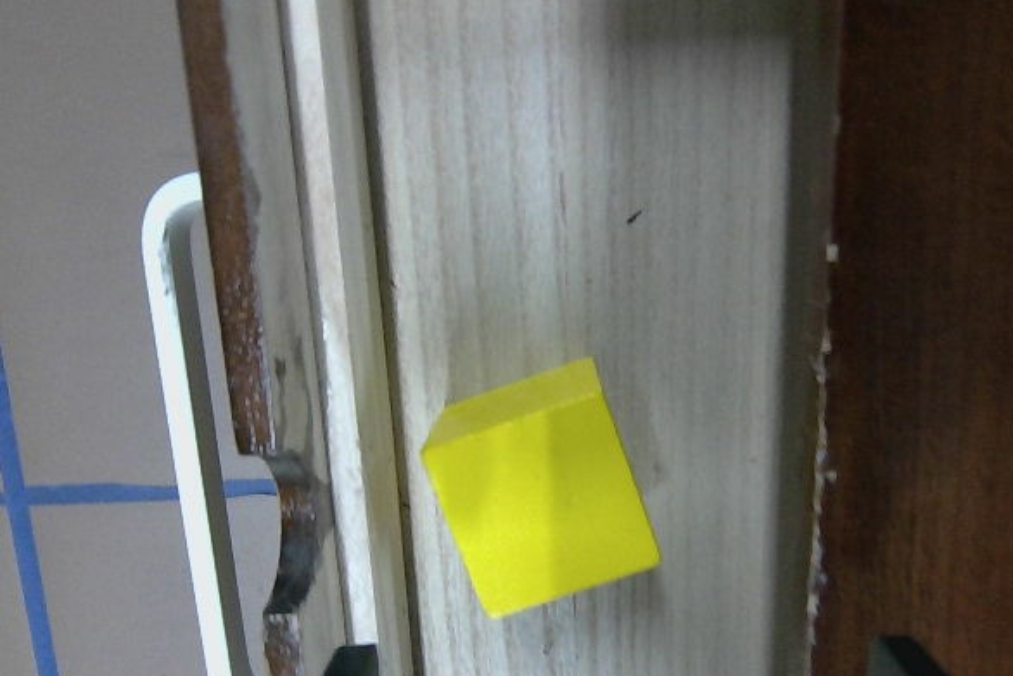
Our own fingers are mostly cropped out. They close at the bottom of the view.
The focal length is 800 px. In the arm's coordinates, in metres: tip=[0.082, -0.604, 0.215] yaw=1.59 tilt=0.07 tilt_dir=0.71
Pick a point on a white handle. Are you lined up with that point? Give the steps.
White handle: at (175, 204)
Going straight down, the gripper lands at: (599, 562)
Error right in the image ~ -0.105 m
Error up in the image ~ 0.094 m
Image right, in the arm's axes = (cos(yaw), sin(yaw)) = (cos(1.59), sin(1.59)) = (-0.019, 1.000)
Image up, in the arm's axes = (-sin(yaw), cos(yaw)) = (-1.000, -0.019)
Move = error right * image right + error up * image up = -0.105 * (-0.019, 1.000) + 0.094 * (-1.000, -0.019) = (-0.092, -0.107) m
Goal = tip + move = (0.082, -0.604) + (-0.092, -0.107) = (-0.010, -0.711) m
Distance to move = sqrt((-0.092)**2 + (-0.107)**2) = 0.141 m
Lined up (within 0.02 m)? 0.141 >= 0.02, so no
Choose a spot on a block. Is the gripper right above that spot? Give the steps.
Block: at (524, 459)
Going straight down, the gripper lands at: (599, 562)
Error right in the image ~ -0.018 m
Error up in the image ~ 0.028 m
Image right, in the arm's axes = (cos(yaw), sin(yaw)) = (cos(1.59), sin(1.59)) = (-0.019, 1.000)
Image up, in the arm's axes = (-sin(yaw), cos(yaw)) = (-1.000, -0.019)
Move = error right * image right + error up * image up = -0.018 * (-0.019, 1.000) + 0.028 * (-1.000, -0.019) = (-0.028, -0.019) m
Goal = tip + move = (0.082, -0.604) + (-0.028, -0.019) = (0.054, -0.623) m
Distance to move = sqrt((-0.028)**2 + (-0.019)**2) = 0.034 m
Lined up (within 0.02 m)? 0.034 >= 0.02, so no
